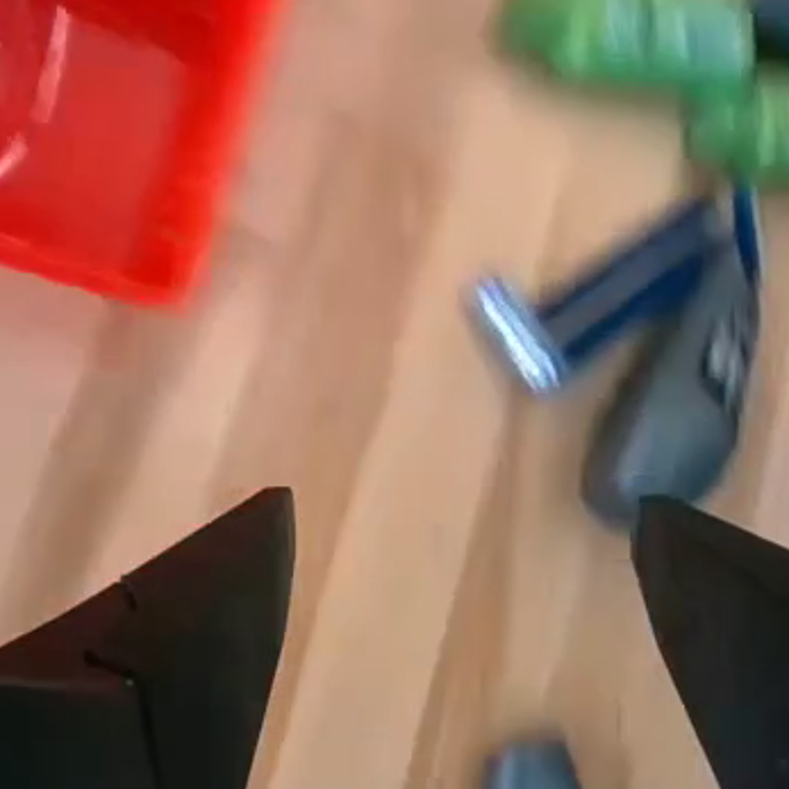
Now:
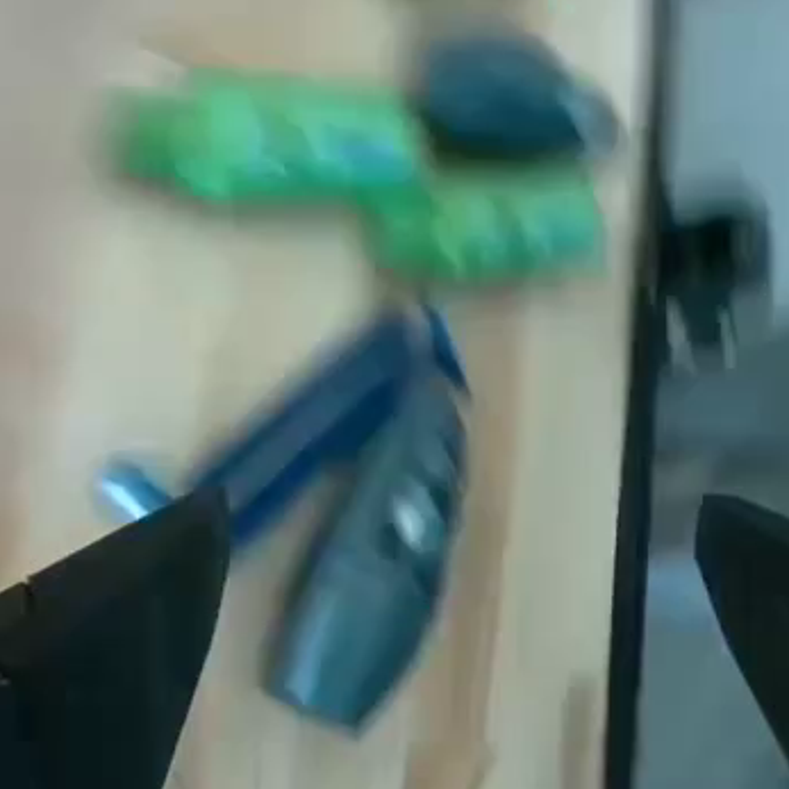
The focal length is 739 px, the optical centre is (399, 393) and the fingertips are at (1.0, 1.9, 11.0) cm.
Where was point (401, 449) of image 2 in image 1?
[717, 305]
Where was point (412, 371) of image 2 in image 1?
[721, 245]
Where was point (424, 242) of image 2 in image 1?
[740, 133]
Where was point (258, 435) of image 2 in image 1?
[591, 279]
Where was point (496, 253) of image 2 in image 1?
out of view
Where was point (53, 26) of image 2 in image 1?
out of view
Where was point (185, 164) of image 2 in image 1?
[558, 41]
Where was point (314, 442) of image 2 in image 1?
[636, 293]
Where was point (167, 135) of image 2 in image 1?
[550, 11]
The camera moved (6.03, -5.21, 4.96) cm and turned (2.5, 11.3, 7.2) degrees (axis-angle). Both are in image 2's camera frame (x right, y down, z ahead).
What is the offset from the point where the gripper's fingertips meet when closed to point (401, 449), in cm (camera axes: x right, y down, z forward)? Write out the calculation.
In image 1: (717, 305)
Lens distortion: small
Corrected for the turn = (717, 305) rotated by (-2.5, -11.3, -7.2) degrees = (545, 314)
Shift in x = 545 - 401 = 144 px
Pixels from centre = 545 - 399 = 146 px
Depth = (focal length * move right - pixels from centre * move ahead) / shift = (739 * 6.03 - 146 * 4.96) / 144 = (4456.17 - 724.16) / 144 = 3732.01 / 144 = 25.9 cm
Right of the camera = (x - centre x) * depth / focal length = (401 - 399) * 25.9 / 739 = 0.1 cm
Down from the camera = (y - centre y) * depth / focal length = (449 - 393) * 25.9 / 739 = 2.0 cm
Offset = (right, down, depth) - fingertips = (0.1, 2.0, 25.9) - (1.0, 1.9, 11.0) = (-0.9, 0.1, 14.9) cm
Would closing now pinch that exact spot? no
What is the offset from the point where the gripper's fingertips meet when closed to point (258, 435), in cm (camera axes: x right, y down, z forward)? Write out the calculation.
In image 1: (591, 279)
Lens distortion: small
Corrected for the turn = (591, 279) rotated by (-2.5, -11.3, -7.2) degrees = (428, 301)
Shift in x = 428 - 258 = 170 px
Pixels from centre = 428 - 399 = 29 px
Depth = (focal length * move right - pixels from centre * move ahead) / shift = (739 * 6.03 - 29 * 4.96) / 170 = (4456.17 - 143.84) / 170 = 4312.33 / 170 = 25.4 cm
Right of the camera = (x - centre x) * depth / focal length = (258 - 399) * 25.4 / 739 = -4.8 cm
Down from the camera = (y - centre y) * depth / focal length = (435 - 393) * 25.4 / 739 = 1.4 cm
Offset = (right, down, depth) - fingertips = (-4.8, 1.4, 25.4) - (1.0, 1.9, 11.0) = (-5.8, -0.5, 14.4) cm
Would closing now pinch that exact spot? no
